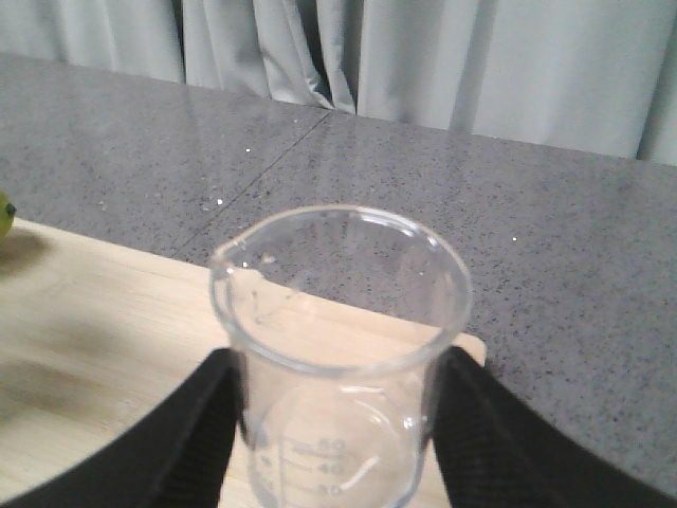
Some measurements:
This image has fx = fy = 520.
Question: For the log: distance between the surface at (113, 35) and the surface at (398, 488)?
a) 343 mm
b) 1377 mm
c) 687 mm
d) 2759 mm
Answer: c)

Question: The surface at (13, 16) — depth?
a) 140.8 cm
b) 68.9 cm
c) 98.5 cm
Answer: b)

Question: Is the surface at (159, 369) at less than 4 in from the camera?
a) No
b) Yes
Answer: a)

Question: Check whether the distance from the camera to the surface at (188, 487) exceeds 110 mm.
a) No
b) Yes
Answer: a)

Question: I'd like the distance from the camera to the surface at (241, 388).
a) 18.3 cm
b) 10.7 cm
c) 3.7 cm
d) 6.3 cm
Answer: b)

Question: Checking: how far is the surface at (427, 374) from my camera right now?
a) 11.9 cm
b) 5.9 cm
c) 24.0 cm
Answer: a)

